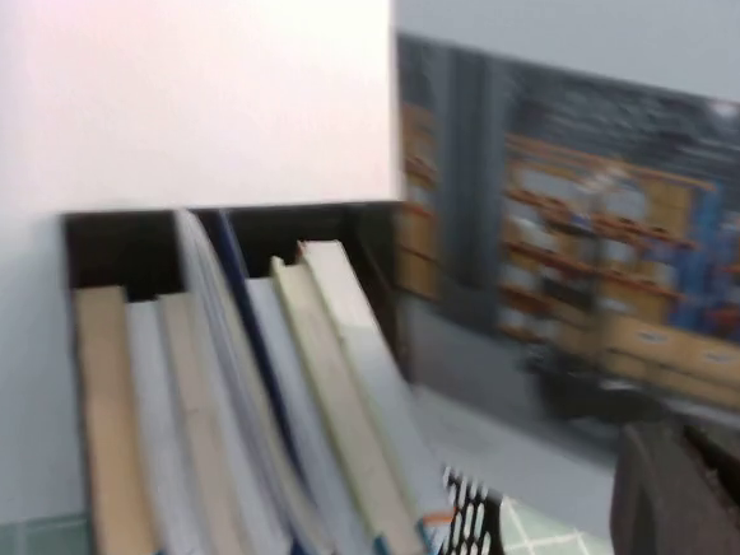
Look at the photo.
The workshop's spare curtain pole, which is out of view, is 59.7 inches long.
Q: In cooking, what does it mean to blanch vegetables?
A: Boil briefly, then cool quickly
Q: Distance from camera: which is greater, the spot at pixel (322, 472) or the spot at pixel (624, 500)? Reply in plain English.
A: That's the spot at pixel (322, 472).
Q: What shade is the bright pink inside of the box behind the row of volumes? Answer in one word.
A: Black
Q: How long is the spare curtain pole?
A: The spare curtain pole is 59.7 inches long.
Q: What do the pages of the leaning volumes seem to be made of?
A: Paper
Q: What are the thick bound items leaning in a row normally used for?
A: Reading
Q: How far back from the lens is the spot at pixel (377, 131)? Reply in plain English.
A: I'd say 48.1 centimeters.
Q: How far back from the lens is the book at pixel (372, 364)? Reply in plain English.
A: Roughly 38.7 centimeters.
